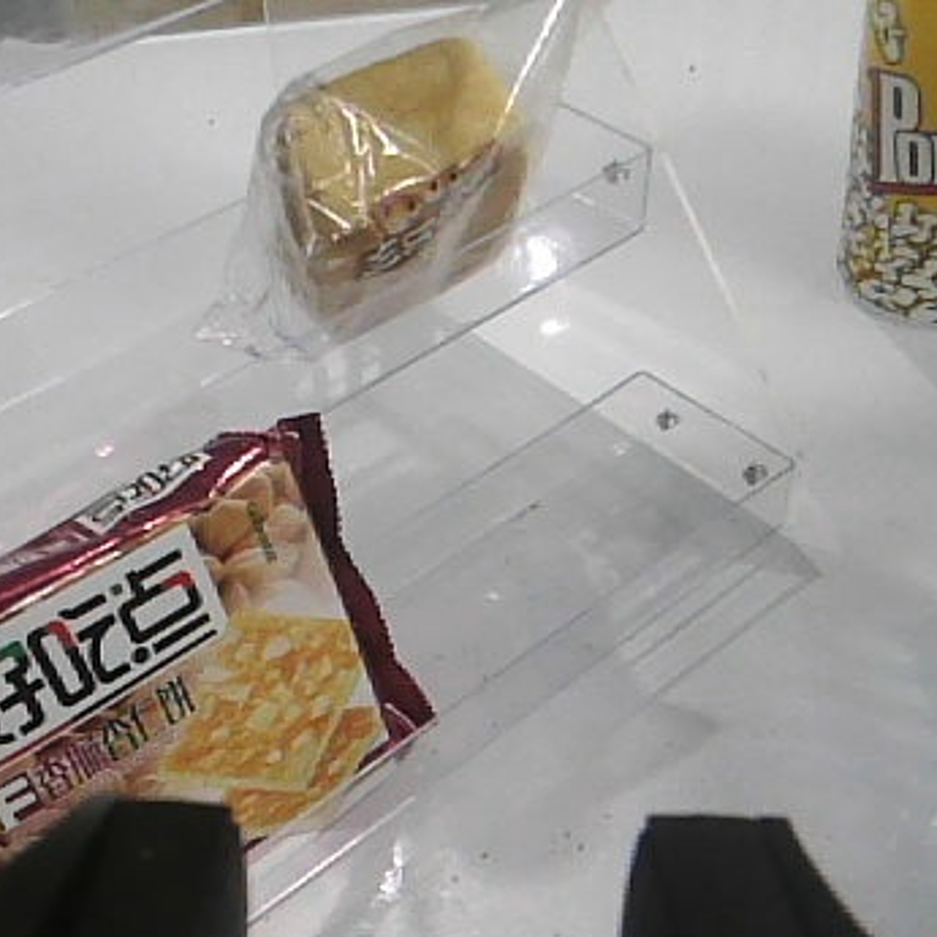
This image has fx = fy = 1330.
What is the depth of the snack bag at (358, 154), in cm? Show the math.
Real size ≈ 8.1 cm
Endpoints: (265, 123), (516, 209)
Apparent size = √((516 − 265)² + (209 − 123)²) = 265 px
Distance = focal length × real size / apparent size = 1330 × 8.1 / 265 = 40.7 cm
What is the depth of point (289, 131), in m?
0.379
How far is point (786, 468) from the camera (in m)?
0.523
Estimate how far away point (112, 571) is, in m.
0.338
